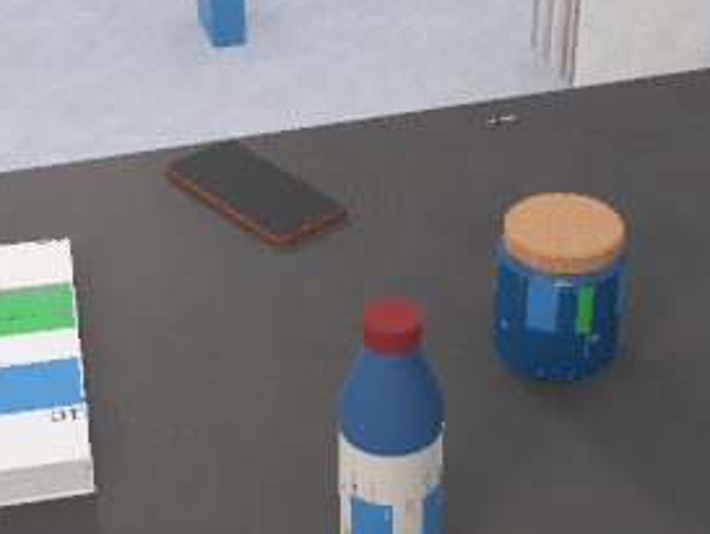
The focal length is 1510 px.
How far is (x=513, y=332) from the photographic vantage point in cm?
94.2

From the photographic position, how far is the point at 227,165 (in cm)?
116.8

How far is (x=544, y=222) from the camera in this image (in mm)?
928

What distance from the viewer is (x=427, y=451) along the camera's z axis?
75.3cm

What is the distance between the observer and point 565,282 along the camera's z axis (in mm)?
906

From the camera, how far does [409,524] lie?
2.538 ft

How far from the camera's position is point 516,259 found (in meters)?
0.92
